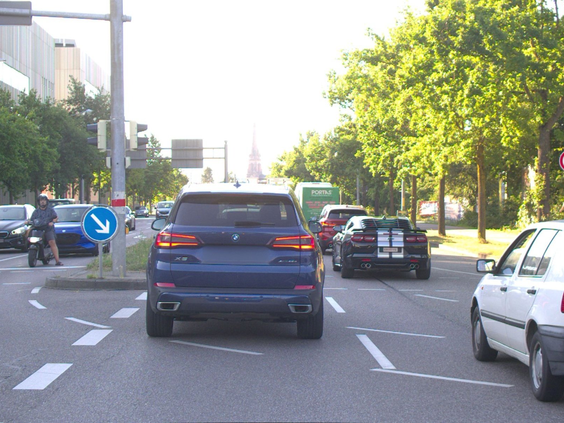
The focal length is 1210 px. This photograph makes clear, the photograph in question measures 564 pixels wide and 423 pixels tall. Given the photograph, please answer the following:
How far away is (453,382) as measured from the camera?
34.6ft

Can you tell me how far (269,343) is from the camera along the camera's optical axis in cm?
1335

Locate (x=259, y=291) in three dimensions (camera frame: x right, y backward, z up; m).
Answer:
(-0.23, -12.23, -0.81)

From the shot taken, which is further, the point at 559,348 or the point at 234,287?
the point at 234,287

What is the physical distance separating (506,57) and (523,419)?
28.2m

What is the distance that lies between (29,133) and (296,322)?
66.6 metres

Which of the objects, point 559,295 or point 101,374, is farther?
point 101,374

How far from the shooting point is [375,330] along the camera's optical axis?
1488cm

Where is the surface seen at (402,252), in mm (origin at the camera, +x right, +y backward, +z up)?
(2430, -24533, -822)

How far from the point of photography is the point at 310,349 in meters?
12.9

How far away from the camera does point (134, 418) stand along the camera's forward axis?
341 inches

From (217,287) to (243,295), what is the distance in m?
0.28

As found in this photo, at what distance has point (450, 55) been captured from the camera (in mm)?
36113

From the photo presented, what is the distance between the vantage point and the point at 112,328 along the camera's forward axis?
14.6m

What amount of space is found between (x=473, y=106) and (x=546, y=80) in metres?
7.85

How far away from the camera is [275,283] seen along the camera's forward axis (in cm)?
1228

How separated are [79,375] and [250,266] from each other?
92.3 inches

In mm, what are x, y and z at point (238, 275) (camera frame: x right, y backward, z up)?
(-444, -12188, -646)

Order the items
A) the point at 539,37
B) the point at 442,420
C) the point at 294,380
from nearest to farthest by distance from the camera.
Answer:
the point at 442,420, the point at 294,380, the point at 539,37

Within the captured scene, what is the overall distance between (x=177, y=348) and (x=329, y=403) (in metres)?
3.70

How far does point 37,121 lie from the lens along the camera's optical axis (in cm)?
7699

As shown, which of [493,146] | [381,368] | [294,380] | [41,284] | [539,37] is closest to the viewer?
[294,380]

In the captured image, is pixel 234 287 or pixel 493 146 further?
pixel 493 146
